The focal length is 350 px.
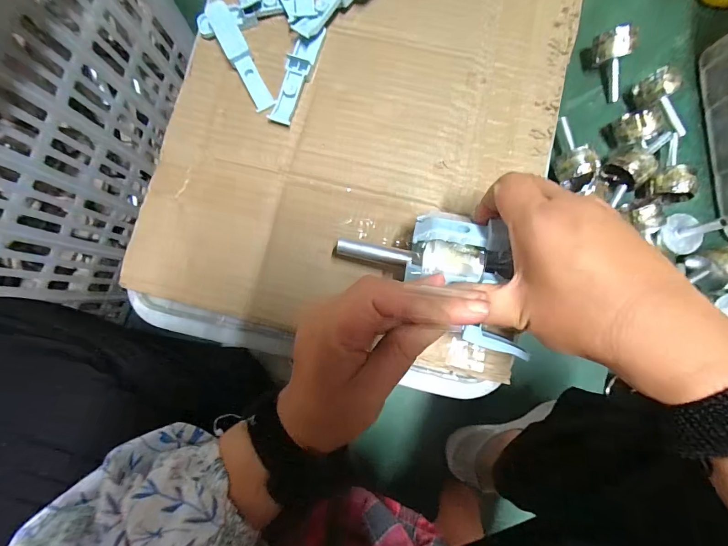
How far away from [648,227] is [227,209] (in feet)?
1.931

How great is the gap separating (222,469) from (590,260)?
0.219 m

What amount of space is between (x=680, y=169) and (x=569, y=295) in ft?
1.828

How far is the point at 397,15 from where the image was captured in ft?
1.034

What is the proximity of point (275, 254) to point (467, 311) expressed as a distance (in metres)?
0.180

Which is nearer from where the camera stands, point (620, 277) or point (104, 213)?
point (620, 277)

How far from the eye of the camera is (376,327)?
6.76 inches

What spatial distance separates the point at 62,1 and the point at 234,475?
44.6 centimetres

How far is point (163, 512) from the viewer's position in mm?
173

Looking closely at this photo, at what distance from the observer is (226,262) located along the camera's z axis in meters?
0.300

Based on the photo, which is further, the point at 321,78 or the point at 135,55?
the point at 135,55

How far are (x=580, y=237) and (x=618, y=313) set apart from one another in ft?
0.125

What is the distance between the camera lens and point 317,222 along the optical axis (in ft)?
0.992

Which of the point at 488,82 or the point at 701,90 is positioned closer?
the point at 488,82

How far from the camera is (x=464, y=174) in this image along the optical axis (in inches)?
12.05

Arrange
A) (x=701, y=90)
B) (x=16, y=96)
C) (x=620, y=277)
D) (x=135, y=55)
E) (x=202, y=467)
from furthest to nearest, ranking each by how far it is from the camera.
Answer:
(x=701, y=90)
(x=135, y=55)
(x=16, y=96)
(x=202, y=467)
(x=620, y=277)

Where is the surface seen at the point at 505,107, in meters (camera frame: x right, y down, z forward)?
(0.125, -0.146, 0.310)

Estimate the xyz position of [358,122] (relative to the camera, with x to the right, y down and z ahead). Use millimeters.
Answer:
(-5, -134, 312)

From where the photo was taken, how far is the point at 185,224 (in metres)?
0.303

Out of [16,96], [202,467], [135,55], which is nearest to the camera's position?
[202,467]

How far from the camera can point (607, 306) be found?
0.507 ft

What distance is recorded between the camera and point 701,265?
0.538m

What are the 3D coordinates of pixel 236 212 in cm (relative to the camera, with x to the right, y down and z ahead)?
(-11.1, -5.2, 30.6)
